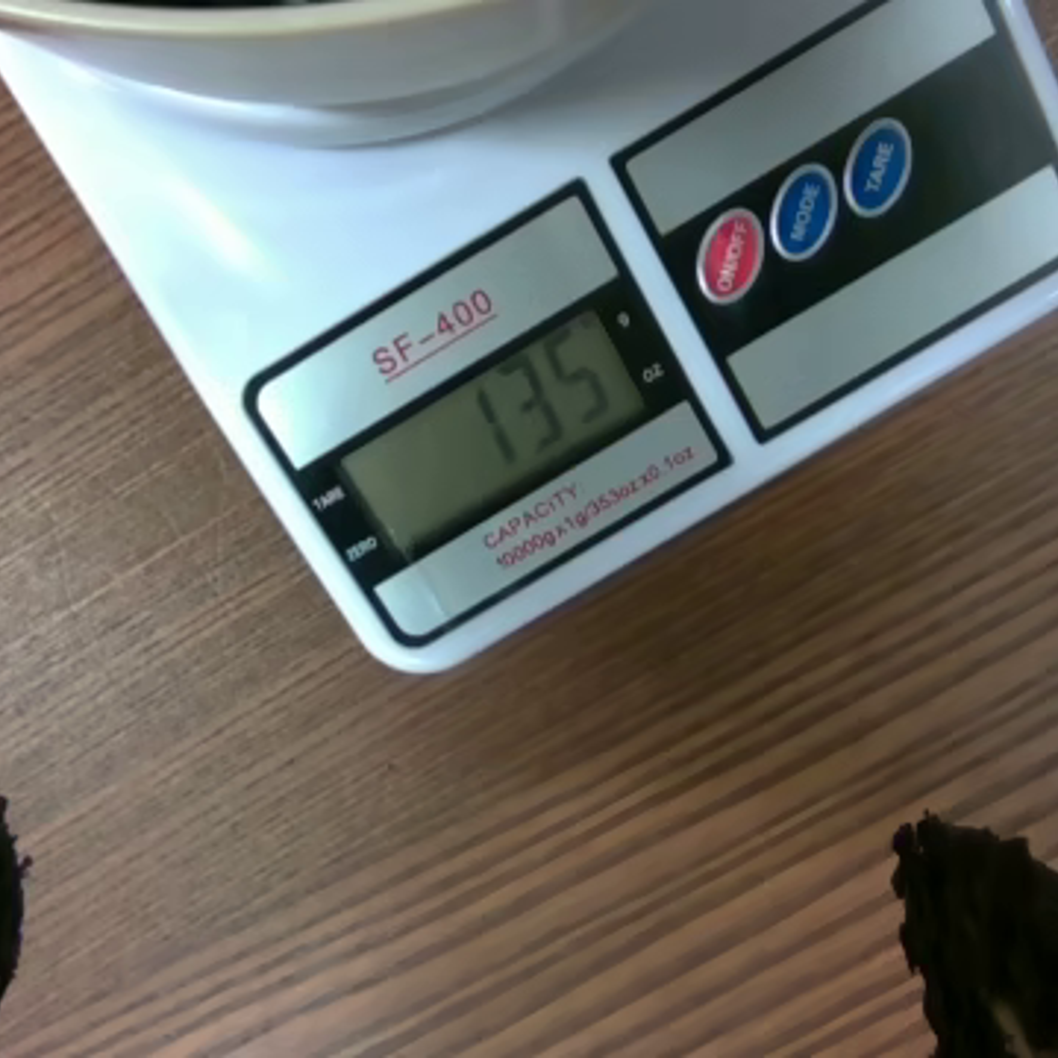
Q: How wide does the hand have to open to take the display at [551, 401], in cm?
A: Looks like 2.1 cm.
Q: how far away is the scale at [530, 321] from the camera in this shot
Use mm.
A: Roughly 161 mm from the viewpoint.
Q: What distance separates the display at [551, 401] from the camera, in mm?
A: It's roughly 164 mm from the lens.
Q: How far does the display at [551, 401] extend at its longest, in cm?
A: 5.0 cm end to end.
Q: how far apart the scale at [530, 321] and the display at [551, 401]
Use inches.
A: Straight line: 0.5 in.
